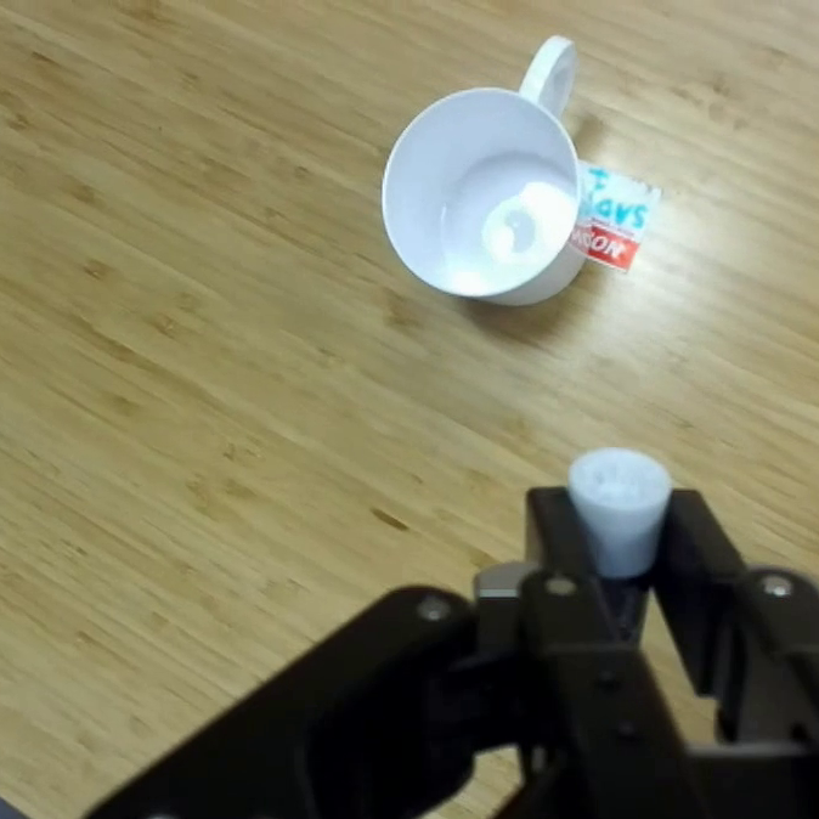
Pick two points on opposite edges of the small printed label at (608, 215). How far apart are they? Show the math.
True size: about 3.8 cm
Edge pixels: (593, 259), (623, 175)
Size in pixels = sqrt((623 - 593)^2 + (259 - 175)^2) = 89 px
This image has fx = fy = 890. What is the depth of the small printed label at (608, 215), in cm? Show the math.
Depth = focal length * true size / size in pixels = 890 * 3.8 / 89 = 38.0 cm
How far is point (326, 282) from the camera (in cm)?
41.9
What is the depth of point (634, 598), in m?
0.164
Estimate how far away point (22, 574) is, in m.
0.470
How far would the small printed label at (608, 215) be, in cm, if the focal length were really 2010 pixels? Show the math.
Depth = focal length * true size / size in pixels = 2010 * 3.8 / 89 = 85.8 cm
